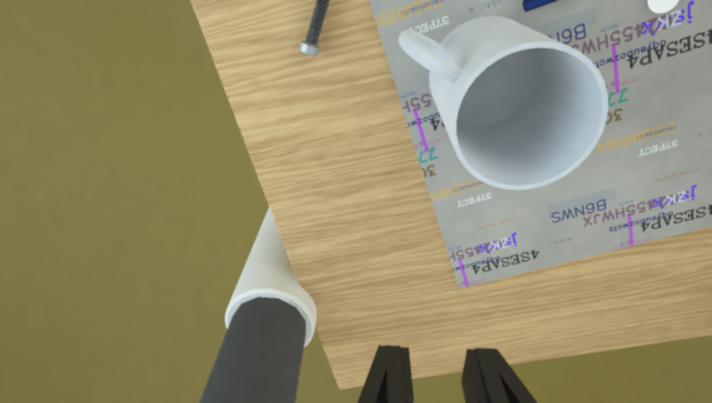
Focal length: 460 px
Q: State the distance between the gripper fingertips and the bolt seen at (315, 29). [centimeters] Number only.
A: 28.4
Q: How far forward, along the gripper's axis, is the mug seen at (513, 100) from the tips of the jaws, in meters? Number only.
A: 0.281
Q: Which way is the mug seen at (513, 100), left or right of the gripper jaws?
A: right
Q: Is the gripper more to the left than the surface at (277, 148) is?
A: no
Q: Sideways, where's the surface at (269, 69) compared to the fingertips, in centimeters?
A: 9.4 left
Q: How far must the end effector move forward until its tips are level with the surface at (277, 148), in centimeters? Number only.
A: 28.7
